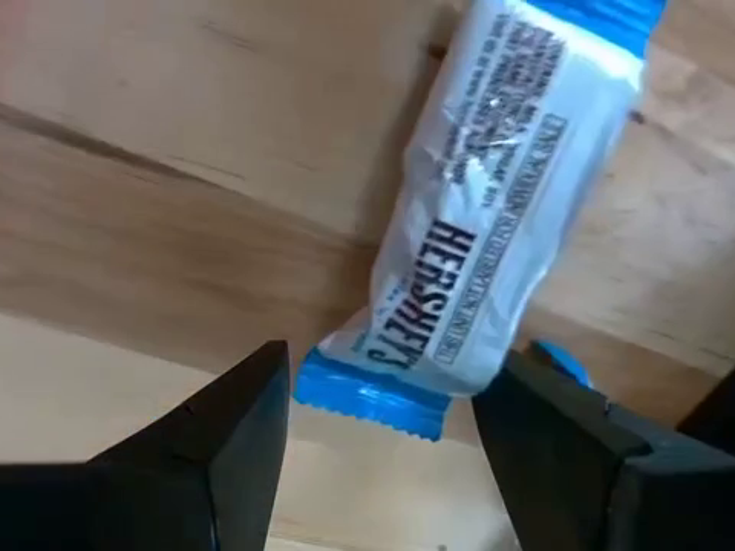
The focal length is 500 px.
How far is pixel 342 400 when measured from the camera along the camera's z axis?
0.301ft

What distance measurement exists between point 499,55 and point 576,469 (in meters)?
0.059

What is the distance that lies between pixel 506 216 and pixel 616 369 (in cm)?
6.7

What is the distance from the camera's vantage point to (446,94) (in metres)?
0.076

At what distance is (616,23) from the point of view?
2.92 inches

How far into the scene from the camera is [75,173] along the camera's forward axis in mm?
88

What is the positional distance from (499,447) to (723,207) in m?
0.068

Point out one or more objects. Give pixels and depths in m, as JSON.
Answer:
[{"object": "blue-and-white bar", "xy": [492, 199], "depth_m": 0.078}]

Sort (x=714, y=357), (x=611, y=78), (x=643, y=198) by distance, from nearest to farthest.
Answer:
(x=611, y=78)
(x=643, y=198)
(x=714, y=357)

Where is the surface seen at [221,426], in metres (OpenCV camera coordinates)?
(-0.020, 0.020, 0.066)

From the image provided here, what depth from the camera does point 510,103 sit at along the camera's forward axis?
0.075m

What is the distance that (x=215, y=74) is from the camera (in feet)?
0.273

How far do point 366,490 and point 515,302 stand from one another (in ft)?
0.265

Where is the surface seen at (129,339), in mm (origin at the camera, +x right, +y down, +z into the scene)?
(-53, 14, 106)

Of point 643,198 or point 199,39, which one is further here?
point 643,198

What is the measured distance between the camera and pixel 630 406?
0.130 m

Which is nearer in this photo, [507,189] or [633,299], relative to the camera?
[507,189]

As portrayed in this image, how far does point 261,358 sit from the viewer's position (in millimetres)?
93
